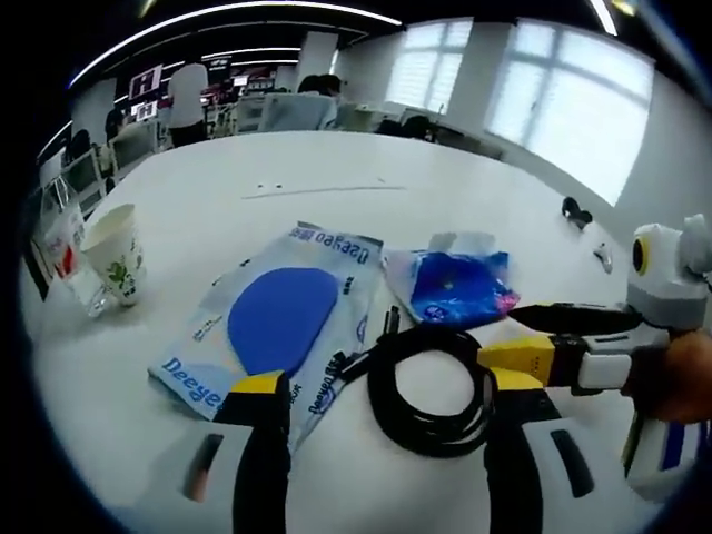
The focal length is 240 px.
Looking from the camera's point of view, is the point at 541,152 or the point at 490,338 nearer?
the point at 490,338

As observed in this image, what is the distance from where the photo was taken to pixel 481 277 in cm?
23.7

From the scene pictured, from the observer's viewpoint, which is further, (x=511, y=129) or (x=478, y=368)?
(x=511, y=129)

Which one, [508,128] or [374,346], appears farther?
[508,128]

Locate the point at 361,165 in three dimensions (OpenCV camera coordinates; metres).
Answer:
(-0.040, -0.251, 0.501)

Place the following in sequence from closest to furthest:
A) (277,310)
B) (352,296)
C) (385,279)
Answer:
(277,310), (352,296), (385,279)

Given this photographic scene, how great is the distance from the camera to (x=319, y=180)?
392 mm

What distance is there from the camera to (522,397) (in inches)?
2.94

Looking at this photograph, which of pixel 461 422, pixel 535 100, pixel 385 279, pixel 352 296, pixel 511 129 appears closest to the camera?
pixel 461 422

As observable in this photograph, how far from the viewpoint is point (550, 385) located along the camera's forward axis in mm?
100

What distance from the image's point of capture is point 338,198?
13.80 inches

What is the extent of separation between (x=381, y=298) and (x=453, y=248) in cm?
8.4

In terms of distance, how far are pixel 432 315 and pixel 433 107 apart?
143.89 inches

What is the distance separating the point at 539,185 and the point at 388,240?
131.3 centimetres

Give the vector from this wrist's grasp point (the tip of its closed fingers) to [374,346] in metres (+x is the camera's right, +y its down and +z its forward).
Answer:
(0.000, 0.001, 0.039)

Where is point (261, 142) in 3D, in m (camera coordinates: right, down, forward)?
(-0.349, -0.394, 0.565)

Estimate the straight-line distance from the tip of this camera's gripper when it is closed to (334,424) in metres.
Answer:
0.05

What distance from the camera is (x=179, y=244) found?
0.21 metres

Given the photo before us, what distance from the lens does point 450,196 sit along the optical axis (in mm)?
464

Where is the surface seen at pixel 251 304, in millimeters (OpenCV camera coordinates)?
(-100, 24, 166)

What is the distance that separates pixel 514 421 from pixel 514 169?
61.28 inches

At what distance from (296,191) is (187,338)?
0.28 metres

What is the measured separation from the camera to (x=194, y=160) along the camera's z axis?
42.2 centimetres

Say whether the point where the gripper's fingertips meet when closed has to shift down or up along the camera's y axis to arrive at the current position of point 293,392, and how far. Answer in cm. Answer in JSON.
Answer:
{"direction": "down", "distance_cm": 2.6}

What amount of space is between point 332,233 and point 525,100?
104.97 inches

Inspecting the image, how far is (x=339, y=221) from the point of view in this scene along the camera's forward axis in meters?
0.30

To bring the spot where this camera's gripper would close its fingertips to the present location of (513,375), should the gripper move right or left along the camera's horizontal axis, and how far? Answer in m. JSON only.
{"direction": "right", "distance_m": 0.068}
